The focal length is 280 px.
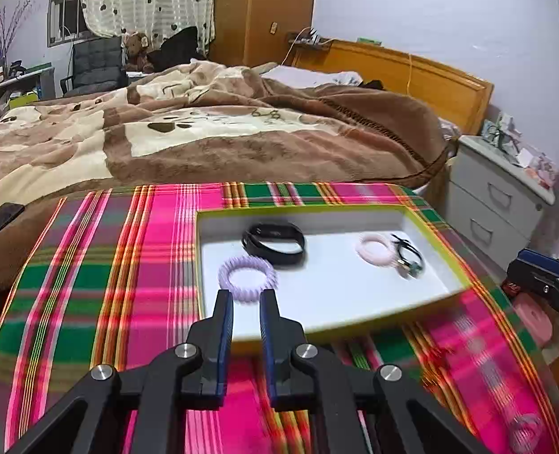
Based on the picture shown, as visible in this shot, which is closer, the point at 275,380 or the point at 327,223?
the point at 275,380

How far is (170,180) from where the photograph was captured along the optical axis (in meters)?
0.51

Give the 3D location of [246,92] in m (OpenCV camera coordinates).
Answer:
(-0.141, -0.615, 1.141)

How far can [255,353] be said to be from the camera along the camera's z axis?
195 mm

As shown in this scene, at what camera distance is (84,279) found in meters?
0.22

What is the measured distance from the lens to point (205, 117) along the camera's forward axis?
0.81 metres

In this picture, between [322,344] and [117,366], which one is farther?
[322,344]

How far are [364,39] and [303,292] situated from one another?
179.5cm

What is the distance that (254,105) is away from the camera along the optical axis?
1034 mm

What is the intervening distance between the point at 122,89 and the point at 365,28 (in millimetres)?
1487

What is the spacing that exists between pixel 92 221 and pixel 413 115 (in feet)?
3.18

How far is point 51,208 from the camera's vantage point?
32.5 cm

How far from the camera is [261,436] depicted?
14.6 centimetres

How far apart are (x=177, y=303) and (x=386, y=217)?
282 mm

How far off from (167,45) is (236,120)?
1.84 meters

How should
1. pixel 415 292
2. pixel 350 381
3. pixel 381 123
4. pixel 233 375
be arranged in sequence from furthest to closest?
1. pixel 381 123
2. pixel 415 292
3. pixel 233 375
4. pixel 350 381

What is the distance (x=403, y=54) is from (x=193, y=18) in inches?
74.11

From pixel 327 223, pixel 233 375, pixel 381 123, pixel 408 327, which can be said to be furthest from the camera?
pixel 381 123

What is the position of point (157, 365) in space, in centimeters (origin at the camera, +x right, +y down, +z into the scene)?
(-3.3, 3.9, 6.4)

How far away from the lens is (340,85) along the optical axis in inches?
41.82

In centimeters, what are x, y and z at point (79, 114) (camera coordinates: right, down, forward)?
(-74.1, -43.3, 76.7)

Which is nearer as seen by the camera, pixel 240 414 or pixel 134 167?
pixel 240 414

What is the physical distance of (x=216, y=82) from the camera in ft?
3.66
